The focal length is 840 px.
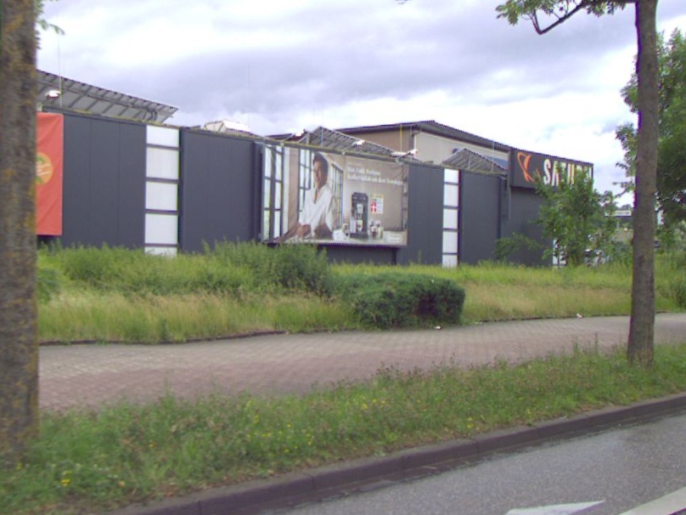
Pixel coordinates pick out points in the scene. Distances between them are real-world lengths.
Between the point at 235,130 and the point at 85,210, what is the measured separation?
6.46 m

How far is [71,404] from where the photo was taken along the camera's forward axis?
25.1ft

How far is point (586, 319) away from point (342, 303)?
23.3ft

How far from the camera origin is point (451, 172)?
3771cm

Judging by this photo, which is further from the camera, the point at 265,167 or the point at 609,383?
the point at 265,167

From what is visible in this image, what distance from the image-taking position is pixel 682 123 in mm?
19062

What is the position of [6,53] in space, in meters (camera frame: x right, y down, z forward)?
(-2.07, -1.21, 4.97)

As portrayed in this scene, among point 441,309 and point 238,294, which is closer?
point 238,294

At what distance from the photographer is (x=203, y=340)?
13325 millimetres

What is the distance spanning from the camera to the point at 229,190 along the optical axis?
27.7 m

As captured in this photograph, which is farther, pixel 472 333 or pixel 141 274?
pixel 472 333

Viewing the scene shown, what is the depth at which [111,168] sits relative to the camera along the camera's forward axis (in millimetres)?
24148

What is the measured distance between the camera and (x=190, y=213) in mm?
26446

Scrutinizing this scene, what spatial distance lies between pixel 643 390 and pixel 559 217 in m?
33.1

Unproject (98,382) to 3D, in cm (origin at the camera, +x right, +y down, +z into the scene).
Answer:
(-261, 128, 874)

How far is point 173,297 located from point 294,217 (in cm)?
1528

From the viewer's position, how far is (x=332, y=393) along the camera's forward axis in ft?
26.7

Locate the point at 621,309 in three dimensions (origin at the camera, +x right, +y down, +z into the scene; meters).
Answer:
(7.56, 1.39, 24.51)

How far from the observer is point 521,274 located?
28.0 m

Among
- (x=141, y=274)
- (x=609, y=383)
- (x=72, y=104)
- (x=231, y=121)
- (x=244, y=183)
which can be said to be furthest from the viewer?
(x=231, y=121)

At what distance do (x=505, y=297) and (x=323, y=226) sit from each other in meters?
10.2

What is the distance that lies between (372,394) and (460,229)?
102ft

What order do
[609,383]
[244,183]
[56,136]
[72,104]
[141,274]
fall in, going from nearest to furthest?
[609,383] < [141,274] < [56,136] < [72,104] < [244,183]
